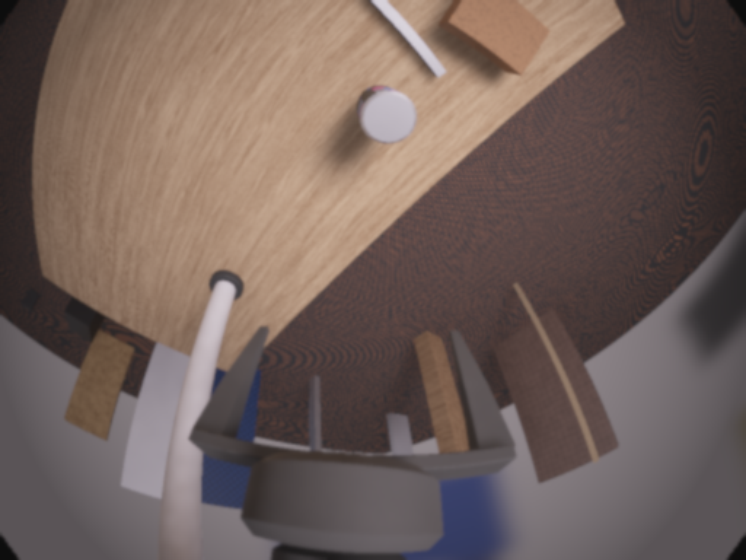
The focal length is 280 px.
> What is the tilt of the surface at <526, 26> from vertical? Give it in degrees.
90
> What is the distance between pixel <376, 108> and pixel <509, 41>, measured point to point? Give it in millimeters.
249
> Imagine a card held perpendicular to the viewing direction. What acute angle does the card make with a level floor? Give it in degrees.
44
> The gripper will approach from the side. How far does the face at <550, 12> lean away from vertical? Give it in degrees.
90
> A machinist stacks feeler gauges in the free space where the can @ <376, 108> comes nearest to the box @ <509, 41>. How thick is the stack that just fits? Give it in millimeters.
136
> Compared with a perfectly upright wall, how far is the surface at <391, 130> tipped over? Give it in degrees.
90
